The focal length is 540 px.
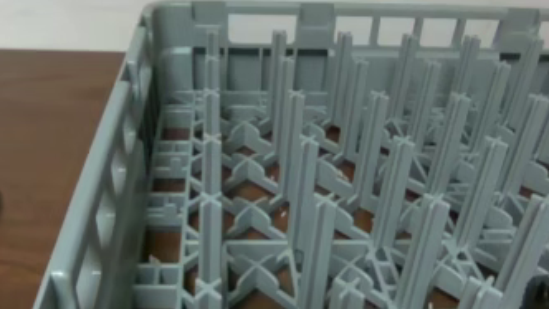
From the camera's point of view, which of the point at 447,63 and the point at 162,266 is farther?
the point at 447,63

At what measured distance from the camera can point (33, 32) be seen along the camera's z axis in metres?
0.576

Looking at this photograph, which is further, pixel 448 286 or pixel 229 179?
pixel 229 179

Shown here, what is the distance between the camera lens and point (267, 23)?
0.492 meters

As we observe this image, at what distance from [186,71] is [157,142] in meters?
0.090

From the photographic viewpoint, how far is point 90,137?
1.450ft

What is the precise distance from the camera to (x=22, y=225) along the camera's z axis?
34.7 cm

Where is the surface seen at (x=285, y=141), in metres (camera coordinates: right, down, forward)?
(0.007, -0.010, 0.403)

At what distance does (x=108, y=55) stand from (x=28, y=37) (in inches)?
3.61

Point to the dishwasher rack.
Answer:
(382, 167)

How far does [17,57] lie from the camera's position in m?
0.569

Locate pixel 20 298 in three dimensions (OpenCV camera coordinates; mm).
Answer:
(-144, 81, 297)

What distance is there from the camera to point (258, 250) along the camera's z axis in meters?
0.320

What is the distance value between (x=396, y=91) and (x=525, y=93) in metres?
0.105

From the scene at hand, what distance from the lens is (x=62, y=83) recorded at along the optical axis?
52.3cm

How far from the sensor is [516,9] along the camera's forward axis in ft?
1.525

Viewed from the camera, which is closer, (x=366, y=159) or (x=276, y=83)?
(x=366, y=159)

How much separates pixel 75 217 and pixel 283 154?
212 mm
